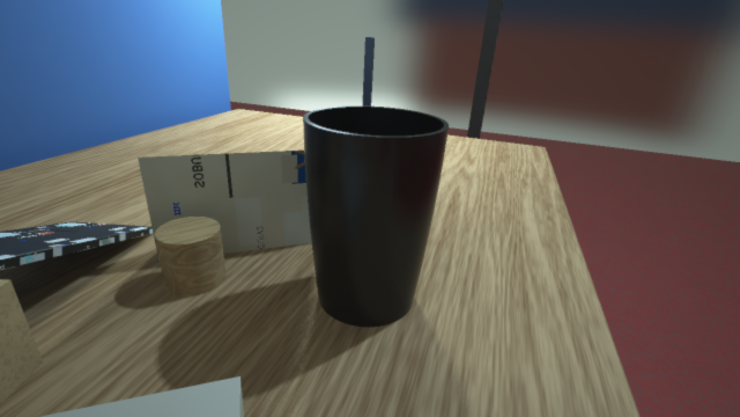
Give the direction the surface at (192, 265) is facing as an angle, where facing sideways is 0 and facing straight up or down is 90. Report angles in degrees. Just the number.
0

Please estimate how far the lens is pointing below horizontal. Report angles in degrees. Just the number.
25

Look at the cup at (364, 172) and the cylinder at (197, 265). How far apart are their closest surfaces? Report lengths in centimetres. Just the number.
6.8

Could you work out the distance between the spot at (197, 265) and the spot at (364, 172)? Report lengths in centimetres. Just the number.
14.4

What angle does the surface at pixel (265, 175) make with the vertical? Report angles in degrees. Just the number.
0

